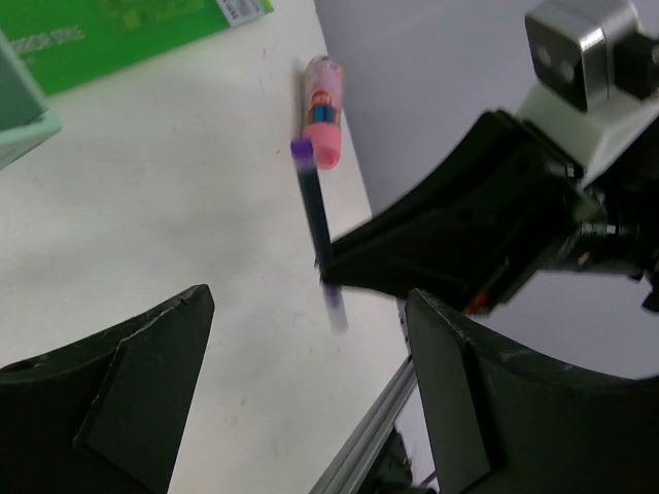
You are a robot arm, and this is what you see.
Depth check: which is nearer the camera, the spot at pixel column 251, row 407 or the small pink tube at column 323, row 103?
The spot at pixel column 251, row 407
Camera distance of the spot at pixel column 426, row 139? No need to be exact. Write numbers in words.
Fifty-nine centimetres
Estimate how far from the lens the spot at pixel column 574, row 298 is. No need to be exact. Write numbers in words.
Fifty-five centimetres
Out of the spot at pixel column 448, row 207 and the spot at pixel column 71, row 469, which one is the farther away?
The spot at pixel column 448, row 207
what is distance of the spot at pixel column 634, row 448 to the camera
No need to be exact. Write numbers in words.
Five centimetres
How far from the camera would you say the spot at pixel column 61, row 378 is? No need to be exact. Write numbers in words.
Seven centimetres
